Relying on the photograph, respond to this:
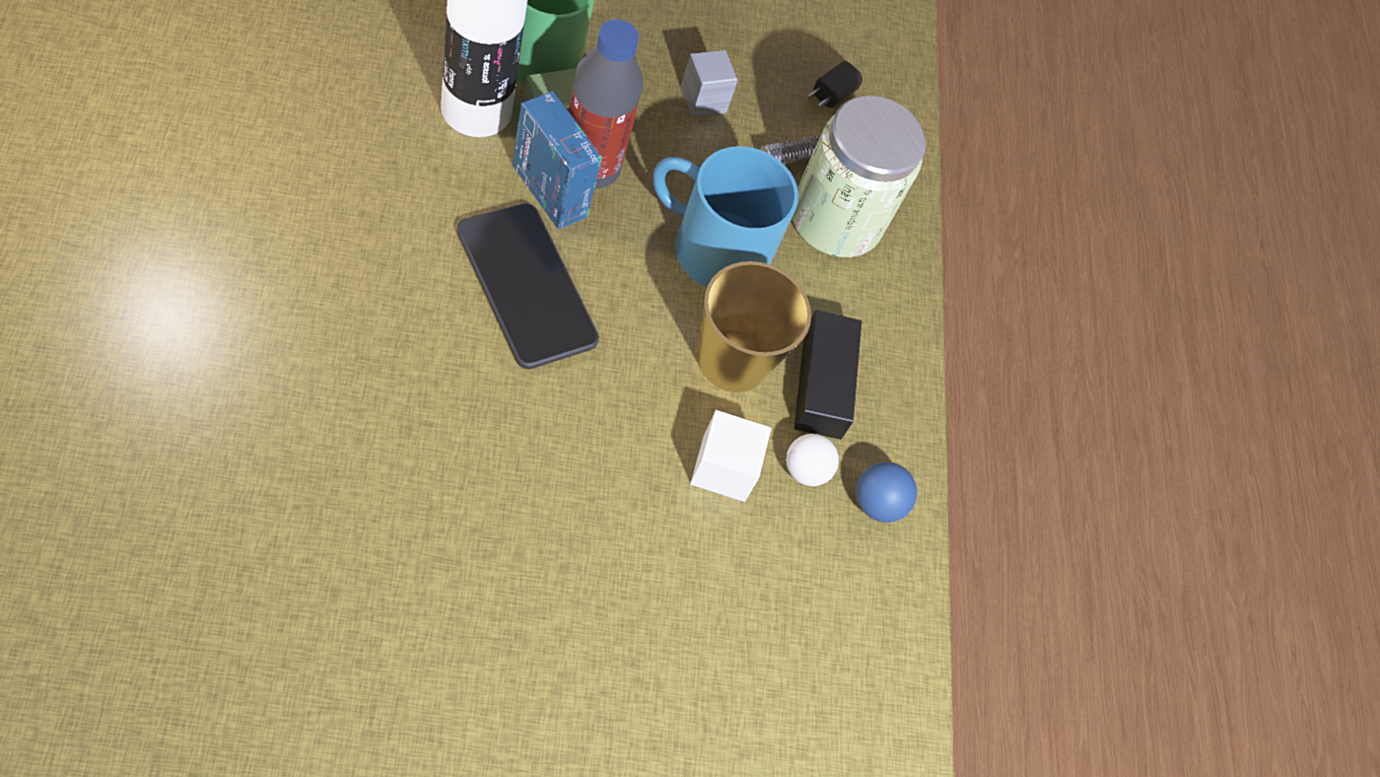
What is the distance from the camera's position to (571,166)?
1.049m

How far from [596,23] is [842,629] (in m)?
0.590

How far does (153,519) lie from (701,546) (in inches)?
15.23

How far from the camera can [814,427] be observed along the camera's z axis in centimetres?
106.7

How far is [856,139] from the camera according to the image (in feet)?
3.504

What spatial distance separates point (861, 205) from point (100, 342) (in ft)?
1.925

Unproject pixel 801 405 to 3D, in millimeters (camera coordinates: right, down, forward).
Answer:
(87, 13, 1063)

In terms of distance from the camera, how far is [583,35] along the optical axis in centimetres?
115.0

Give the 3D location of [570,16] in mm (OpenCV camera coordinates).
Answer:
(-98, -303, 1110)

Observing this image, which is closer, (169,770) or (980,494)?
(169,770)

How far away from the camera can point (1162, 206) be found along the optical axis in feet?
7.541

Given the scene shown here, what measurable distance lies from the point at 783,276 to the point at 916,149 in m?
0.152

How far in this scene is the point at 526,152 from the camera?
1.102m

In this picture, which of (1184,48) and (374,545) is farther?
(1184,48)

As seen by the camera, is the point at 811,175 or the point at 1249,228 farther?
the point at 1249,228

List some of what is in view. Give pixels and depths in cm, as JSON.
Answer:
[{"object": "plug", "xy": [836, 85], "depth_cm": 122.0}, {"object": "bottle", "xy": [608, 96], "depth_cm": 104.5}]

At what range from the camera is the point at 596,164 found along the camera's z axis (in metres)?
1.065

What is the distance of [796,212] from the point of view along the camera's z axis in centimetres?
115.3
